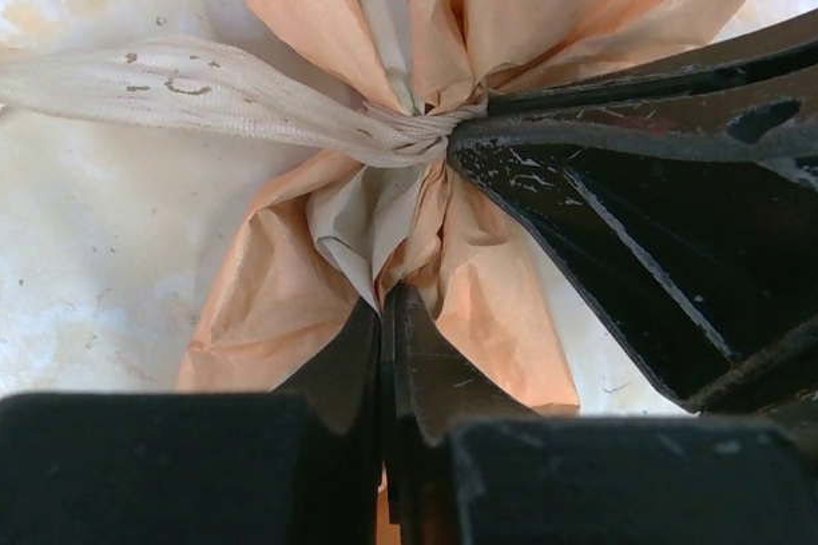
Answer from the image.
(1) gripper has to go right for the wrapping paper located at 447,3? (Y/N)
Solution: Y
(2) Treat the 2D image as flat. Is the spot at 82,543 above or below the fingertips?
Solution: Below
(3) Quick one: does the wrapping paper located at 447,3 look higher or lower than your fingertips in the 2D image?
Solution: Higher
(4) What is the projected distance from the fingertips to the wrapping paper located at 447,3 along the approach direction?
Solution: About 0.037 meters
